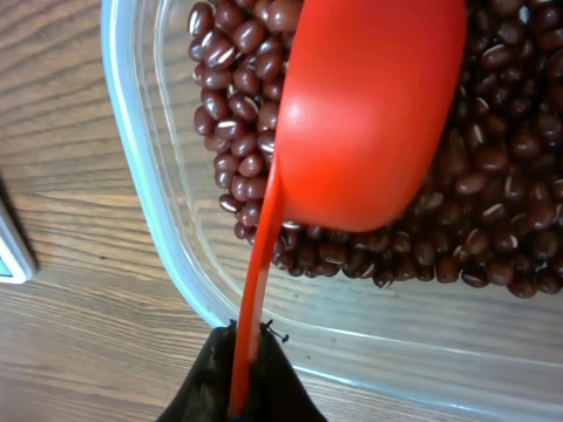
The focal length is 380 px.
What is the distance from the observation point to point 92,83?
0.174 meters

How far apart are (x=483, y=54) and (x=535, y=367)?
0.130 metres

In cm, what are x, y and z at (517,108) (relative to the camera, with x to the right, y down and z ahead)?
(5.7, -2.5, 9.7)

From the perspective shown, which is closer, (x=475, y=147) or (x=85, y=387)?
(x=475, y=147)

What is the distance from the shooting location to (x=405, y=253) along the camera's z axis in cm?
10.9

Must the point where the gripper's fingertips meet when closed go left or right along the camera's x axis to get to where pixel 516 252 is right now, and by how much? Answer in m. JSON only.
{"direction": "right", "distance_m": 0.067}

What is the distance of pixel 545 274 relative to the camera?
0.099 metres

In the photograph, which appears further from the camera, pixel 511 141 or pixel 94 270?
pixel 94 270

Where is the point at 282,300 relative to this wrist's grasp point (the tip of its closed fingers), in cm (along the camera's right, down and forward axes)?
(0.8, 1.0, 9.6)

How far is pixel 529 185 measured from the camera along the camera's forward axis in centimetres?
9.7

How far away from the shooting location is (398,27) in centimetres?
7.9

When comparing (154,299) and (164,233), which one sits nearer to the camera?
(164,233)

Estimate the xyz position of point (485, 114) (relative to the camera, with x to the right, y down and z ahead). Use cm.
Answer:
(5.0, -2.4, 9.8)

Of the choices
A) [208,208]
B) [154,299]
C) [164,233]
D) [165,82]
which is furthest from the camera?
[154,299]

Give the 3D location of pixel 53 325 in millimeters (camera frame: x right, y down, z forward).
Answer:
(-176, 88, 278)

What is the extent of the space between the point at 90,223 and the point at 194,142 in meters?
0.094

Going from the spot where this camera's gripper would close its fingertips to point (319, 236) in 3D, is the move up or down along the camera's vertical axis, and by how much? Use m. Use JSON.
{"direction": "up", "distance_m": 0.027}

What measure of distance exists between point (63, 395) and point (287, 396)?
35.2 cm

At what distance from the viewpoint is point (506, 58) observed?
9.4 centimetres

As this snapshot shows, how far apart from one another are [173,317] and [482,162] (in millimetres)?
187

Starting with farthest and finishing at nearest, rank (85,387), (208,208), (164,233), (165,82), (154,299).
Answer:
(85,387), (154,299), (208,208), (165,82), (164,233)

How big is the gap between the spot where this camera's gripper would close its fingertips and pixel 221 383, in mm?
30

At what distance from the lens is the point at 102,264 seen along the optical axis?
8.92 inches

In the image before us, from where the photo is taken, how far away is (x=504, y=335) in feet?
0.519

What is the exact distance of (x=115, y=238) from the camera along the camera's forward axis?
0.213m

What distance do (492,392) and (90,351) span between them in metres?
0.257

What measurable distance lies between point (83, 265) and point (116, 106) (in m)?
0.185
